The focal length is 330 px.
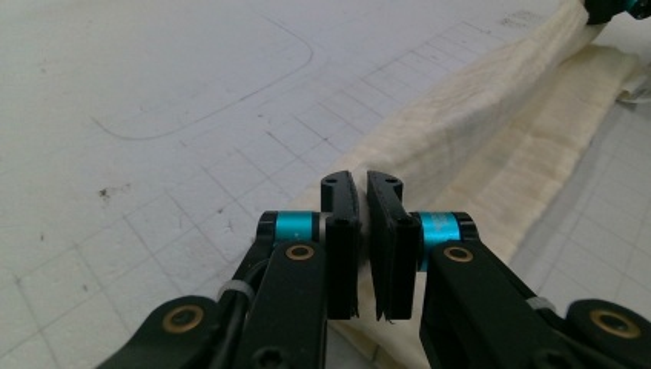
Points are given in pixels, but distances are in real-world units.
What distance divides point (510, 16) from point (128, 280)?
364mm

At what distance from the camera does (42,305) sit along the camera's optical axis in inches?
4.62

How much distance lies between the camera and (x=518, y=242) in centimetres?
15.1

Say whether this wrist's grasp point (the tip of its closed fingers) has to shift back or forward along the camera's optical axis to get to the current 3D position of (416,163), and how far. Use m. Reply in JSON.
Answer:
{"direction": "forward", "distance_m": 0.027}

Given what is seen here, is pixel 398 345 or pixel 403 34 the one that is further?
pixel 403 34

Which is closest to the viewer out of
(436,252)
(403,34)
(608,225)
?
(436,252)

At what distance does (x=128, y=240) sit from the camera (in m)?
0.14

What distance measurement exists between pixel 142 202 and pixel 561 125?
238 mm

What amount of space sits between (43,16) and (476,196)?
312mm

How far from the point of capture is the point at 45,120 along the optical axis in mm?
173

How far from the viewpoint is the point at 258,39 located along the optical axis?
9.53 inches

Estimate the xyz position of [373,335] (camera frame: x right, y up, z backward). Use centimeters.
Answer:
(1.4, -4.4, -9.8)

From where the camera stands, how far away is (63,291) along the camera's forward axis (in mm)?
121

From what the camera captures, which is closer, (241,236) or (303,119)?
(241,236)

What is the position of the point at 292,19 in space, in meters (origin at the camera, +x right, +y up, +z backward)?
(-0.027, 0.132, -0.266)

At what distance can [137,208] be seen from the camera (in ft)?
0.48

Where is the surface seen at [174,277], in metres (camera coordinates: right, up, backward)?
(-0.058, -0.036, -0.128)

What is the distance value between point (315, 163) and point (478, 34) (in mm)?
207

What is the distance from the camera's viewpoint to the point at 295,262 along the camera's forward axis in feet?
0.22

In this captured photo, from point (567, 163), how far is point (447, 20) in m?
0.17

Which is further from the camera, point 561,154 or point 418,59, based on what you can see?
point 418,59

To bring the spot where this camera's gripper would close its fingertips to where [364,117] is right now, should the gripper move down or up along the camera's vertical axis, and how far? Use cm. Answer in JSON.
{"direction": "up", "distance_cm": 4.7}

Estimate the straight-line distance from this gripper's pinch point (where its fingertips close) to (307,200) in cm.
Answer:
3.4

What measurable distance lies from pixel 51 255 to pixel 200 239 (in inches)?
2.19

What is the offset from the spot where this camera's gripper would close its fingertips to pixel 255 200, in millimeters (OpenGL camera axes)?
(-42, 0, -40)

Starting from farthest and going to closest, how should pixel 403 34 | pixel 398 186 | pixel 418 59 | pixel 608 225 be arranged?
pixel 403 34 > pixel 418 59 > pixel 608 225 > pixel 398 186

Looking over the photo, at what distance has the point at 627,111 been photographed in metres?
0.23
